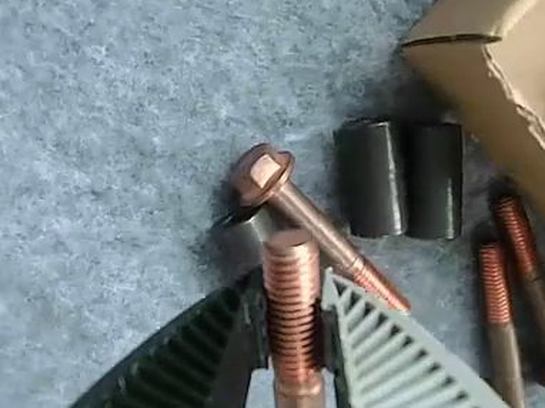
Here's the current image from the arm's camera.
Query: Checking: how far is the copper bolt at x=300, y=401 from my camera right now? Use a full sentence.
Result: Along the camera's viewing axis, the copper bolt at x=300, y=401 is 12.7 cm out.
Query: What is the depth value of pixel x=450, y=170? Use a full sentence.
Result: The distance between the lens and pixel x=450, y=170 is 19.4 cm.
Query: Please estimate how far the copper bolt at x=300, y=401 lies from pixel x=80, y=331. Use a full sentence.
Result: The vector from the copper bolt at x=300, y=401 to pixel x=80, y=331 has a length of 8.4 cm.
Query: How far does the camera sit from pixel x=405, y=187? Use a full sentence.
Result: The camera is separated from pixel x=405, y=187 by 19.3 cm.
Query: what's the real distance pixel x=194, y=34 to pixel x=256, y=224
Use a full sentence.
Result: The vector from pixel x=194, y=34 to pixel x=256, y=224 has a length of 5.6 cm.
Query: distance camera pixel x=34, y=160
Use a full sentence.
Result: From the look of it, pixel x=34, y=160 is 17.6 cm from the camera.
